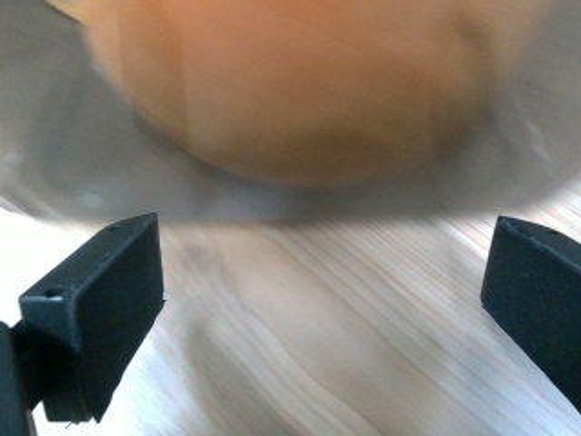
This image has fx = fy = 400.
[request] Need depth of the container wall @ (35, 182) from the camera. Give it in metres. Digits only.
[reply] 0.138
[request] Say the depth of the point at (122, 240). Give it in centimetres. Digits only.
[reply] 7.3
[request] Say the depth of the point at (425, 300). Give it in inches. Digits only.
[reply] 4.6
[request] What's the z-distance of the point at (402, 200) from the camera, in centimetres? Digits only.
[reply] 13.6
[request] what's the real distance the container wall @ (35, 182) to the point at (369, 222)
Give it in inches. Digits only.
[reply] 4.6
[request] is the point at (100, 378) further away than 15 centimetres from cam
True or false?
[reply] False
